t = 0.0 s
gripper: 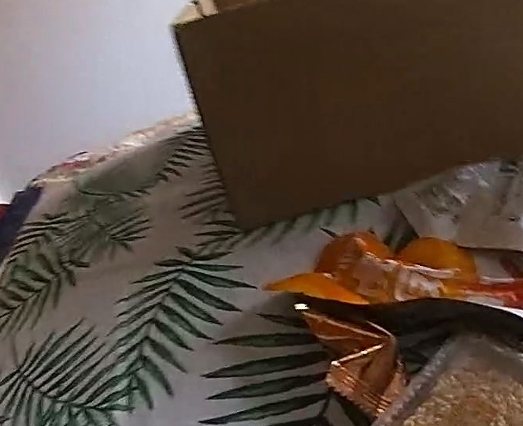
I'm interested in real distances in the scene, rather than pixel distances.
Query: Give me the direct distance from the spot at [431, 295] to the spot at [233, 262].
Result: Looks like 11.3 centimeters.
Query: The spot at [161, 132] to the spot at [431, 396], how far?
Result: I'd say 121.1 centimeters.
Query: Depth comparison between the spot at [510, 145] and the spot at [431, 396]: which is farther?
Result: The spot at [510, 145] sits farther back.
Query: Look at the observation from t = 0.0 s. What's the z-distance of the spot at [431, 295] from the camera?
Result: 17.2 centimeters, roughly.
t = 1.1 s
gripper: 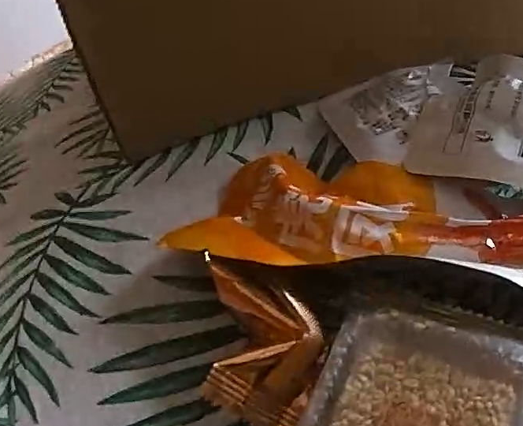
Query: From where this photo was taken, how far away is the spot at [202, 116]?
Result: Maybe 20.9 centimeters.
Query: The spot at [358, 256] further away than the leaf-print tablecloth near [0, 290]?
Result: No
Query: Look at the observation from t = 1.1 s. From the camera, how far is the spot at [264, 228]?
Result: Close to 14.7 centimeters.
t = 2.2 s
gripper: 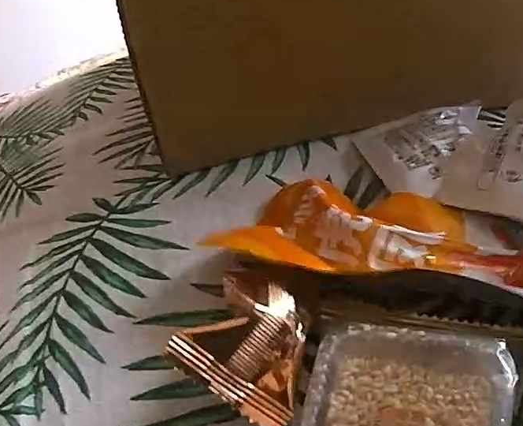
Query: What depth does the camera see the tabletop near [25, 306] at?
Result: Depth: 18.2 centimeters.
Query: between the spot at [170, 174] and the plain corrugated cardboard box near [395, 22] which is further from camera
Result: It would be the spot at [170, 174].
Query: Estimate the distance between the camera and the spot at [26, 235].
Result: Its depth is about 22.0 centimeters.
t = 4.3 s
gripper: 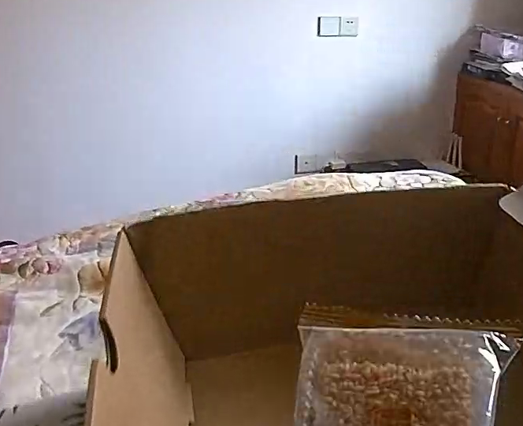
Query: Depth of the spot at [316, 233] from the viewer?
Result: Roughly 35.0 centimeters from the viewpoint.
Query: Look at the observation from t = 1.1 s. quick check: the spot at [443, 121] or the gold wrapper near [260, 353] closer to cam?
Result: The gold wrapper near [260, 353] is nearer the lens.
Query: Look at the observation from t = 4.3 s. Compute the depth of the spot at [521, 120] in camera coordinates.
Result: The spot at [521, 120] sits about 166.4 centimeters away.
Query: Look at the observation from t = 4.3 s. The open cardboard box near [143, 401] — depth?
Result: That's 24.6 centimeters.
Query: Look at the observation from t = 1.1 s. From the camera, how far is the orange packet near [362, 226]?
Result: Close to 13.4 centimeters.
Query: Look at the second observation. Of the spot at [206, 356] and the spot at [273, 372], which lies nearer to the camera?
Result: The spot at [273, 372].
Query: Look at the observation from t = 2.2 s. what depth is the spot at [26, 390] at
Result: About 15.0 centimeters from the camera.
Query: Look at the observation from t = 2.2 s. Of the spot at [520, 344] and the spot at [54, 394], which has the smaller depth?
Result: The spot at [520, 344], it seems.
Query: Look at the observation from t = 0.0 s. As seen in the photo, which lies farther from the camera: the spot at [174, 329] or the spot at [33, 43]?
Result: The spot at [33, 43].
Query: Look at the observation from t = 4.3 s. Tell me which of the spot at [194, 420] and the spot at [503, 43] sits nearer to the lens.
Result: That's the spot at [194, 420].
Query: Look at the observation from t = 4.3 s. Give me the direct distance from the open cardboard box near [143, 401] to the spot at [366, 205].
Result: 20.4 centimeters
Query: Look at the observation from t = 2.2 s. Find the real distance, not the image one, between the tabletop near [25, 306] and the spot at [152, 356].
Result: I get 7.1 centimeters.
